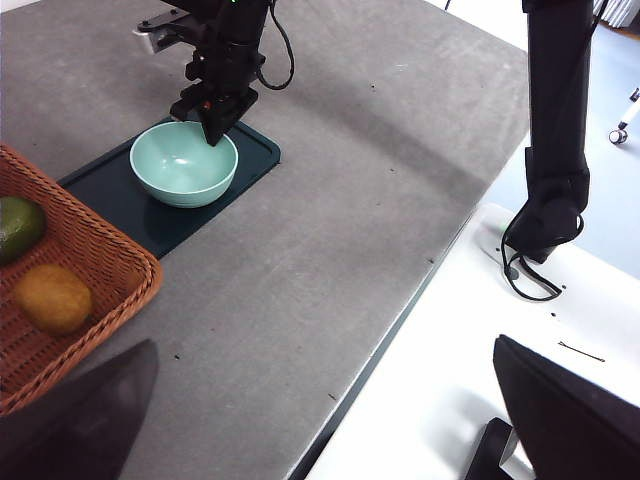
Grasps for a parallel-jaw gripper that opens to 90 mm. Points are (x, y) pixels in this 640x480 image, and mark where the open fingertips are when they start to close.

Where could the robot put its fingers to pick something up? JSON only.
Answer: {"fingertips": [[15, 328], [99, 284]]}

